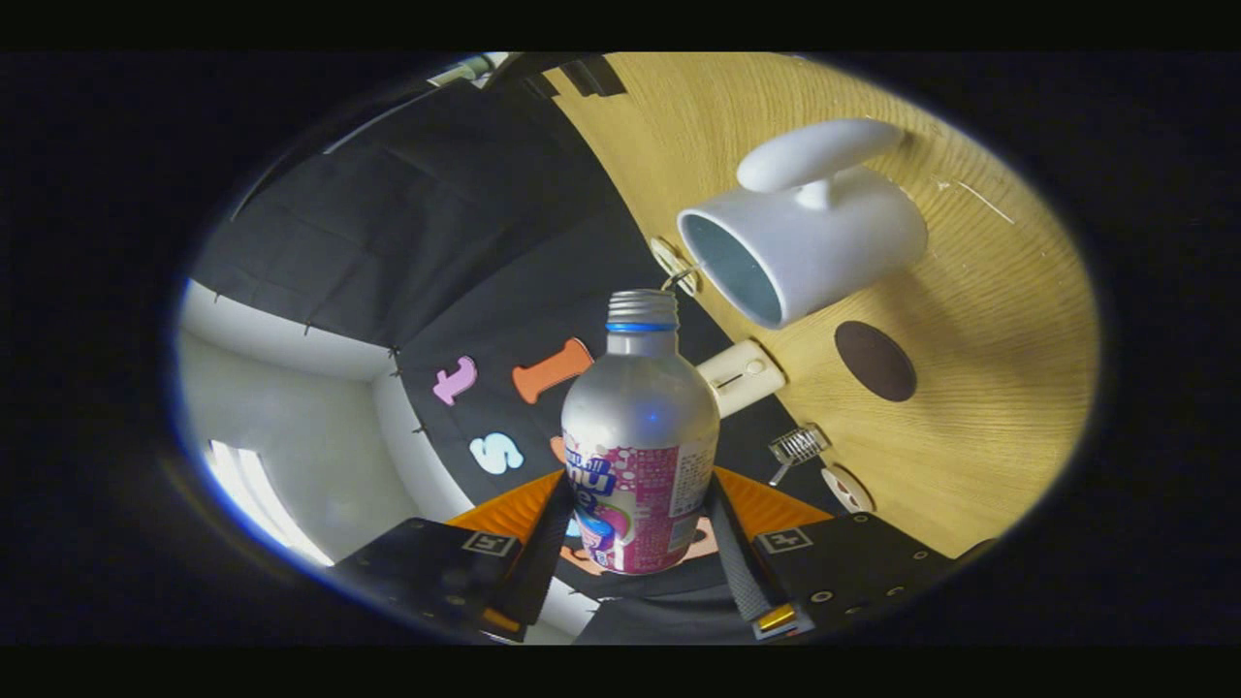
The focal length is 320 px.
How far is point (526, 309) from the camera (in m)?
0.809
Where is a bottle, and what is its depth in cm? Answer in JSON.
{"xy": [640, 418], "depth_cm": 10.0}
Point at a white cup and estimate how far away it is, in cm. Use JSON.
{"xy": [816, 229], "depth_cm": 8.3}
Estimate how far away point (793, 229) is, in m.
0.085
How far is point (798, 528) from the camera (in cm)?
7.1
